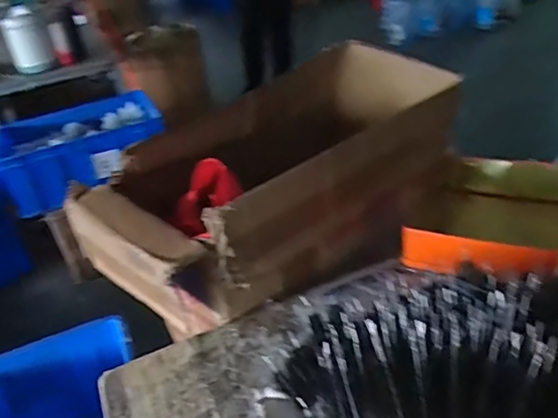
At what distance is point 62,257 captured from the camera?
1967 mm

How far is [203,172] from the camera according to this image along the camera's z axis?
669mm

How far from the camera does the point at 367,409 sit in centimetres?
48.6

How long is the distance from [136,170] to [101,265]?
14.8 cm

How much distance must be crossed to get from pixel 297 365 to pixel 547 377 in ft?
0.86

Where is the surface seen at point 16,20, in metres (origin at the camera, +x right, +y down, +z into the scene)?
(-0.949, -0.682, 1.831)

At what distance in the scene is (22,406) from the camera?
3.362ft

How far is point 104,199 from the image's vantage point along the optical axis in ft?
2.29

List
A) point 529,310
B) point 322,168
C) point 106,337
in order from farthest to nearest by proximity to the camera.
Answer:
point 106,337 > point 322,168 > point 529,310

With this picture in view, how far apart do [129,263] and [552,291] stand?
0.47 meters

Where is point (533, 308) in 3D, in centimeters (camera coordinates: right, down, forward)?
(20.8, 8.1, 42.1)

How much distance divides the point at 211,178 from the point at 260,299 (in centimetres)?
17.7

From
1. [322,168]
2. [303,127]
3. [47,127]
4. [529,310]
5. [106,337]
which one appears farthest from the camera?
[47,127]

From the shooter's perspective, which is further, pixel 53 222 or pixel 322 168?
pixel 53 222

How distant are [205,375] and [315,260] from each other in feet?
0.70

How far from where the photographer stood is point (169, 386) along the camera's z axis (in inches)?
23.65

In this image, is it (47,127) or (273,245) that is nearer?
(273,245)

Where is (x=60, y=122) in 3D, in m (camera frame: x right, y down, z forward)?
(-0.876, -0.347, 2.032)

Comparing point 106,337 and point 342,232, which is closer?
point 342,232

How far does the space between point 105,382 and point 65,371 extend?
1.647 ft

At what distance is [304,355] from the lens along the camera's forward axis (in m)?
0.55

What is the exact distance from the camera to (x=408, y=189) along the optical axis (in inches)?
31.75

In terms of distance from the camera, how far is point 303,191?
2.040 feet
